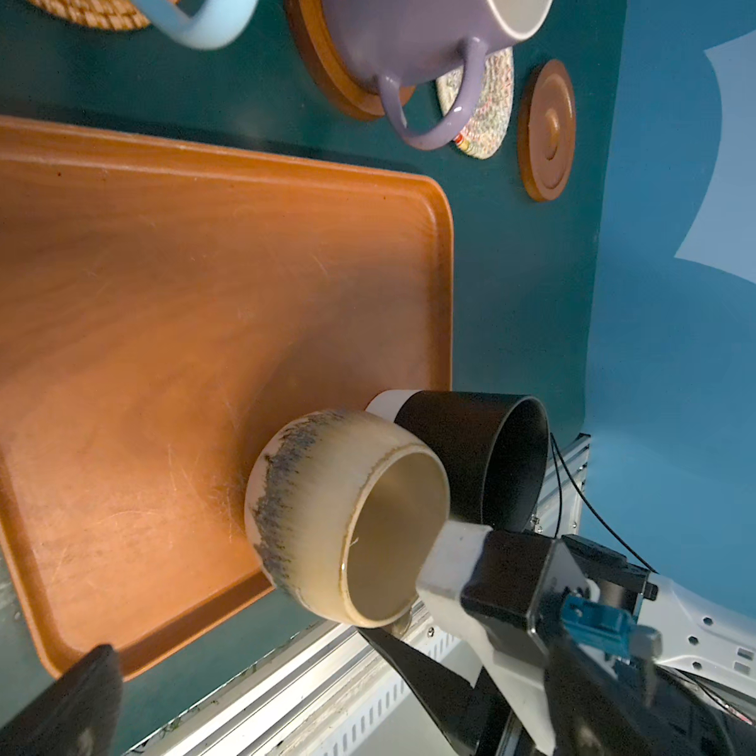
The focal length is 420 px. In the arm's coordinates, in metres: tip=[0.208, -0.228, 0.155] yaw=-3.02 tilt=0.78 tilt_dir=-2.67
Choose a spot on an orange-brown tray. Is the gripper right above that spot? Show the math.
Orange-brown tray: pixel (164, 295)
Spot straight below the gripper: (117, 481)
Gap right in the image: about 0.027 m
Gap up in the image: about 0.077 m
Image right, in the arm's axes = (cos(yaw), sin(yaw)) = (cos(-3.02), sin(-3.02)) = (-0.993, -0.121)
Image up, in the arm's axes = (-sin(yaw), cos(yaw)) = (0.121, -0.993)
Move = gap right * image right + gap up * image up = 0.027 * (-0.993, -0.121) + 0.077 * (0.121, -0.993) = (-0.017, -0.080) m
New position = tip + move = (0.208, -0.228) + (-0.017, -0.080) = (0.191, -0.308) m
Distance to move = sqrt((-0.017)^2 + (-0.080)^2) = 0.082 m
Lined up (within 0.02 m)? 0.082 >= 0.02, so no
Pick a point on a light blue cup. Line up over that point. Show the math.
Light blue cup: pixel (206, 29)
Spot straight below the gripper: (117, 481)
Gap right in the image: about 0.013 m
Gap up in the image: about 0.141 m
Image right, in the arm's axes = (cos(yaw), sin(yaw)) = (cos(-3.02), sin(-3.02)) = (-0.993, -0.121)
Image up, in the arm's axes = (-sin(yaw), cos(yaw)) = (0.121, -0.993)
Move = gap right * image right + gap up * image up = 0.013 * (-0.993, -0.121) + 0.141 * (0.121, -0.993) = (0.004, -0.142) m
New position = tip + move = (0.208, -0.228) + (0.004, -0.142) = (0.212, -0.370) m
Distance to move = sqrt(0.004^2 + (-0.142)^2) = 0.142 m
Lined up to begin with (within 0.02 m)? 0.142 >= 0.02, so no
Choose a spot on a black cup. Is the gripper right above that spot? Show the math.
Black cup: pixel (487, 431)
Spot straight below the gripper: (117, 481)
Gap right in the image: about 0.160 m
Gap up in the image: about 0.011 m
Image right, in the arm's axes = (cos(yaw), sin(yaw)) = (cos(-3.02), sin(-3.02)) = (-0.993, -0.121)
Image up, in the arm's axes = (-sin(yaw), cos(yaw)) = (0.121, -0.993)
Move = gap right * image right + gap up * image up = 0.160 * (-0.993, -0.121) + 0.011 * (0.121, -0.993) = (-0.158, -0.030) m
New position = tip + move = (0.208, -0.228) + (-0.158, -0.030) = (0.050, -0.258) m
Distance to move = sqrt((-0.158)^2 + (-0.030)^2) = 0.161 m
Lined up (within 0.02 m)? 0.161 >= 0.02, so no
